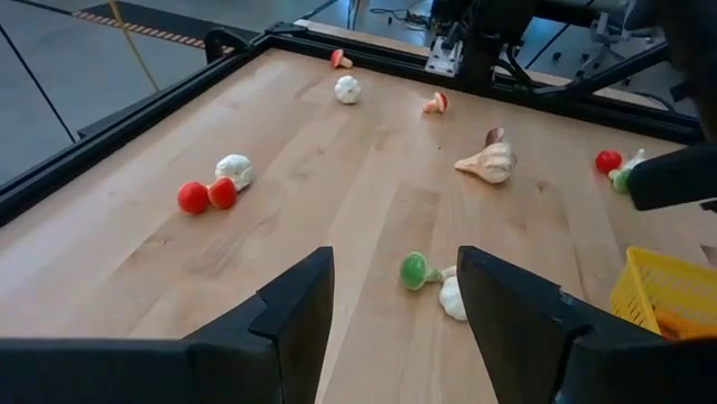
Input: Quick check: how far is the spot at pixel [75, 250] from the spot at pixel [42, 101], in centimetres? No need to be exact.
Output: ~248 cm
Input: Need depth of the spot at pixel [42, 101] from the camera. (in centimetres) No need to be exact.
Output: ~207 cm
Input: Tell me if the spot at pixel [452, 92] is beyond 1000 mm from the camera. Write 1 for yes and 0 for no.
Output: 0
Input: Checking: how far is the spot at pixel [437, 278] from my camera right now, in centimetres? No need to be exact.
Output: ~31 cm
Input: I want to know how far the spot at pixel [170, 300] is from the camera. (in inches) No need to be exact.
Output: ~11 in
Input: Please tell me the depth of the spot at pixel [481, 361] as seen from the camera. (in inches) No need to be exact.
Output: ~10 in
